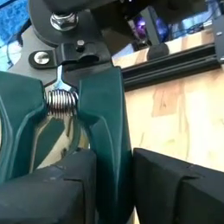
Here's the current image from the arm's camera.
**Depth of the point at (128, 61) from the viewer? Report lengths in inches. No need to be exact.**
I'd estimate 27 inches.

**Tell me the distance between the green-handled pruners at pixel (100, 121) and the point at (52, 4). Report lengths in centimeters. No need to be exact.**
The distance is about 5 centimeters.

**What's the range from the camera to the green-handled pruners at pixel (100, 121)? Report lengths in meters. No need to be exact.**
0.10 meters from the camera.

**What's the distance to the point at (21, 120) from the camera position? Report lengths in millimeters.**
About 103 millimeters from the camera.

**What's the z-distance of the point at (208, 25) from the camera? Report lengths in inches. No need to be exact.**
Roughly 25 inches.

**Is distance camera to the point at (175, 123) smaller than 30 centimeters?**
no

